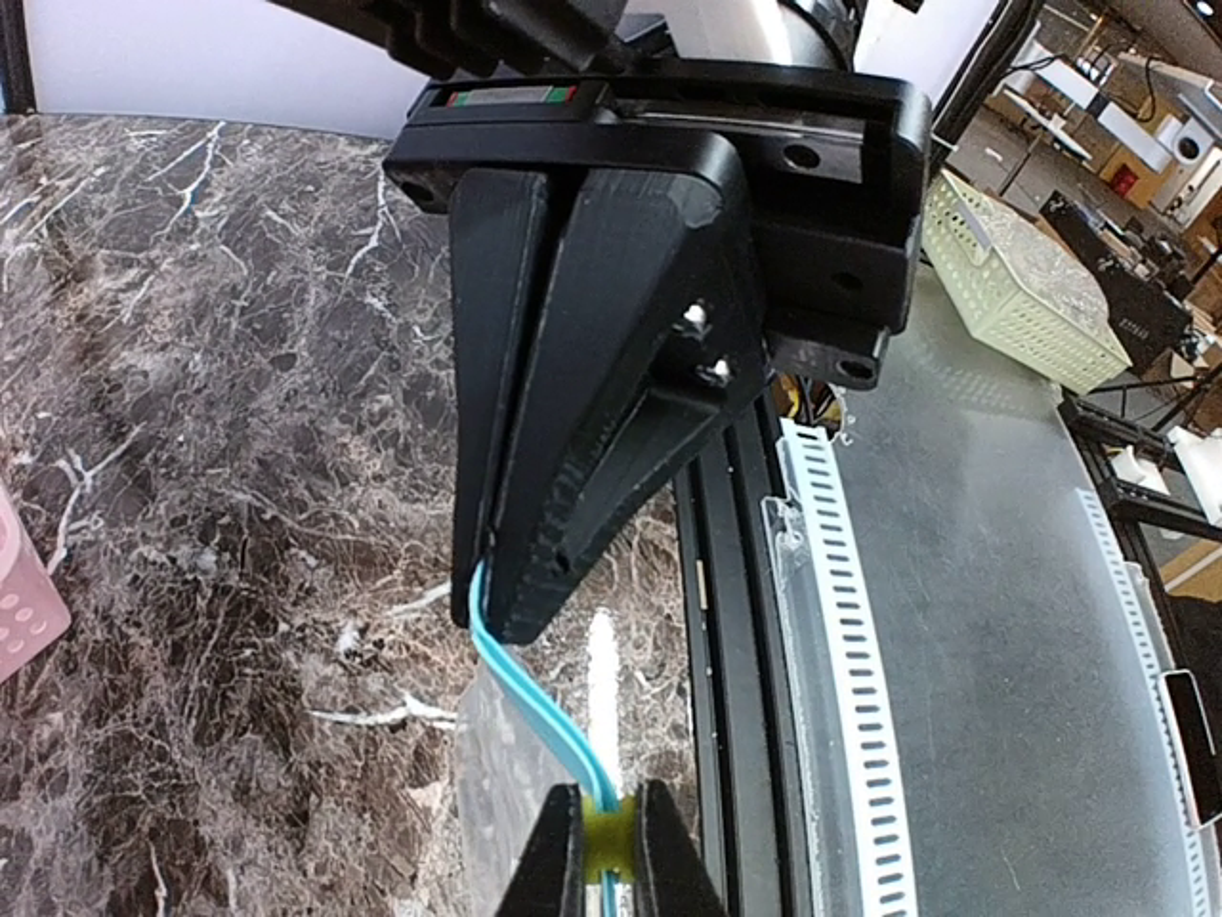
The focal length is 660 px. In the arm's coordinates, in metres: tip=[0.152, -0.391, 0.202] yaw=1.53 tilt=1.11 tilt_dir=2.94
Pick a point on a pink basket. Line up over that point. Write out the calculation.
Pink basket: at (35, 619)
Spot straight below the gripper: (610, 808)
Error right in the image ≈ -0.210 m
Error up in the image ≈ 0.061 m
Image right, in the arm's axes = (cos(yaw), sin(yaw)) = (cos(1.53), sin(1.53)) = (0.041, 0.999)
Image up, in the arm's axes = (-sin(yaw), cos(yaw)) = (-0.999, 0.041)
Move = error right * image right + error up * image up = -0.210 * (0.041, 0.999) + 0.061 * (-0.999, 0.041) = (-0.070, -0.207) m
Goal = tip + move = (0.152, -0.391) + (-0.070, -0.207) = (0.082, -0.598) m
Distance to move = sqrt((-0.070)^2 + (-0.207)^2) = 0.219 m
Lined up to begin with (within 0.02 m)? 0.219 >= 0.02, so no
